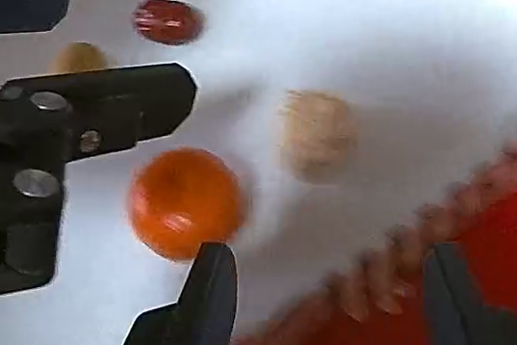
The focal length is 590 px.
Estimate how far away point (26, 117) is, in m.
0.10
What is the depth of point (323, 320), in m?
0.16
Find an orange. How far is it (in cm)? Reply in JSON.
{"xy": [183, 198], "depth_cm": 16.7}
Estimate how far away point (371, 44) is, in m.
0.23
